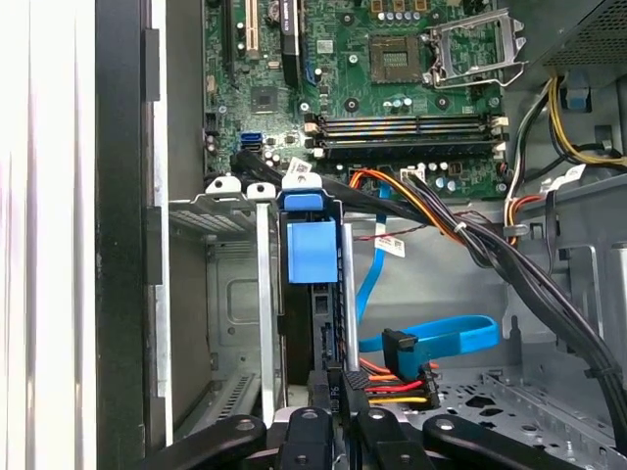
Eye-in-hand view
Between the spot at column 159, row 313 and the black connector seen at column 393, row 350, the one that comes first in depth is the spot at column 159, row 313.
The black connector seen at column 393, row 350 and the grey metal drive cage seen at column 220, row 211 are 0.11 metres apart.
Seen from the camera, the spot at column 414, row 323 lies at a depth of 0.32 metres.
